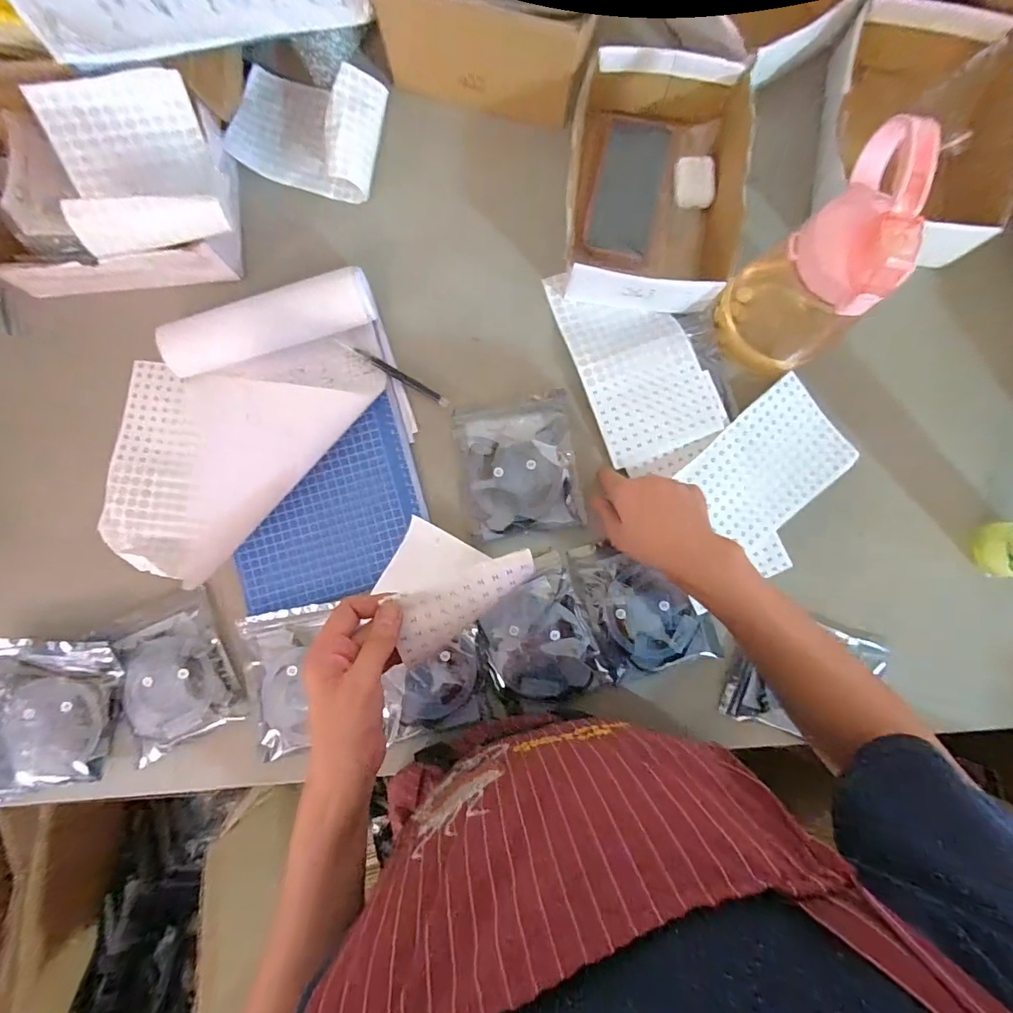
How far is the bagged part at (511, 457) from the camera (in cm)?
51.6
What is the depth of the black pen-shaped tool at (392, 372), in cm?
51.7
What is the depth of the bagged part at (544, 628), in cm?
49.9
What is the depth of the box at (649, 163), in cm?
51.0
